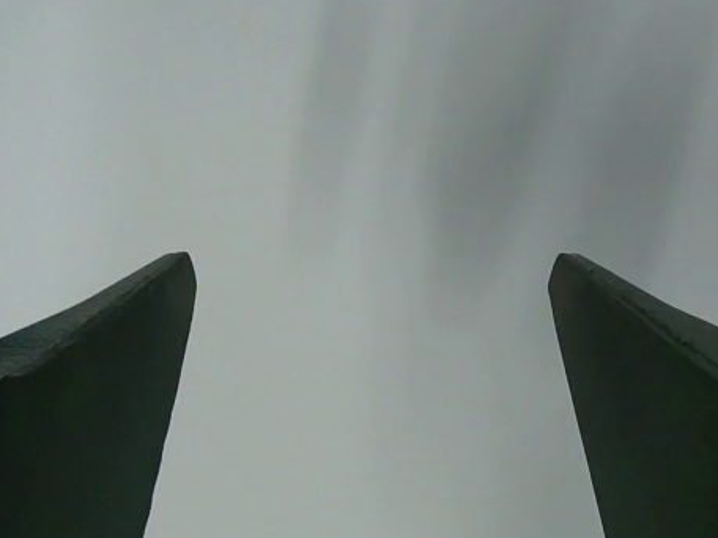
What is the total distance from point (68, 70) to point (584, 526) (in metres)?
0.373

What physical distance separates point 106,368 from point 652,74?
0.221 metres

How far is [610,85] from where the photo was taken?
23.3 centimetres

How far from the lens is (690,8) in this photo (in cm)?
21.9

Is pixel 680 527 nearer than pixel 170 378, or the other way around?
pixel 680 527

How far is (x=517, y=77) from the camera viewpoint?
0.819 ft

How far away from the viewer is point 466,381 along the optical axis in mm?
268

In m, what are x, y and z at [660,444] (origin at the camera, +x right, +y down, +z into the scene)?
(0.045, 0.026, 0.088)

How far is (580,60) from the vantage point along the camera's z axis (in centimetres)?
23.8

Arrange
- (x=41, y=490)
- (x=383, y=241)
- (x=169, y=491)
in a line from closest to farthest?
(x=41, y=490), (x=383, y=241), (x=169, y=491)

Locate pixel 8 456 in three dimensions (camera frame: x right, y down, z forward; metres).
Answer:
(-0.043, 0.023, 0.074)

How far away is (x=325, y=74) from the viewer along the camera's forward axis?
0.289 meters

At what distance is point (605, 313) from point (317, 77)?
219 millimetres

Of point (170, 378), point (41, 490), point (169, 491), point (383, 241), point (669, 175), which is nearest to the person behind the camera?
point (41, 490)

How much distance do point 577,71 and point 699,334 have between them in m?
0.179

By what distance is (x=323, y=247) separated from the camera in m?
0.297

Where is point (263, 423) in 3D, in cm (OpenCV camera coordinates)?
(-5.0, 8.1, 32.0)

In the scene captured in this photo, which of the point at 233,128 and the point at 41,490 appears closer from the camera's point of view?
the point at 41,490

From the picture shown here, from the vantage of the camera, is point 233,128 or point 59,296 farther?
point 59,296

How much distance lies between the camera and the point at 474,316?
0.865ft

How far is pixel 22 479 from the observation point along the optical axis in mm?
77

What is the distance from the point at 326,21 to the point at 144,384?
8.88 inches

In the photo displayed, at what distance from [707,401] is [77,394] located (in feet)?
0.288
